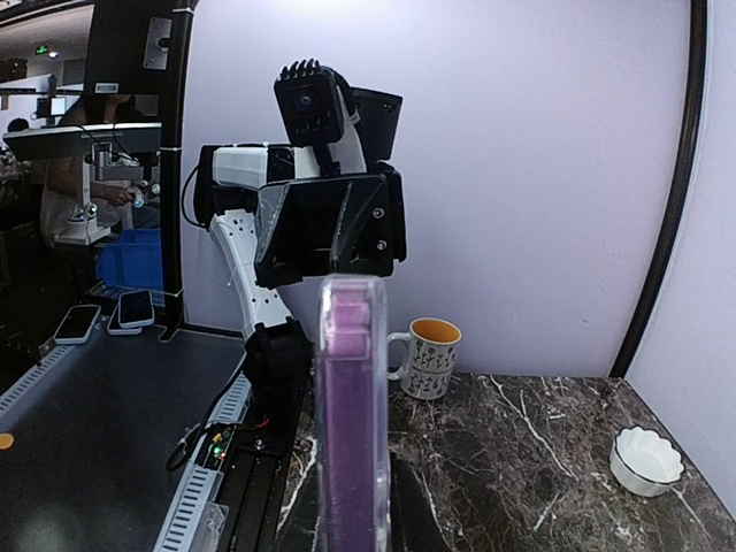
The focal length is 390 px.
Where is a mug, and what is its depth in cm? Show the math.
Position in the image: (426, 362)
Edge pixels: (410, 396), (429, 318)
Span in pixels = sqrt((429 - 410)**2 + (396 - 318)**2) = 80 px
True span ~ 13.8 cm
Depth = focal length * true span / span in pixels = 390 * 13.8 / 80 = 67.3 cm
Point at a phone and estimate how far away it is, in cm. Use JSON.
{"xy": [75, 328], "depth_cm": 65.2}
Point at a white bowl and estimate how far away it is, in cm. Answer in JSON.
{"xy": [648, 466], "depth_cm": 47.7}
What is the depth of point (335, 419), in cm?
6.8
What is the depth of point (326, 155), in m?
0.250
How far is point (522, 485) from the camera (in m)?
0.469
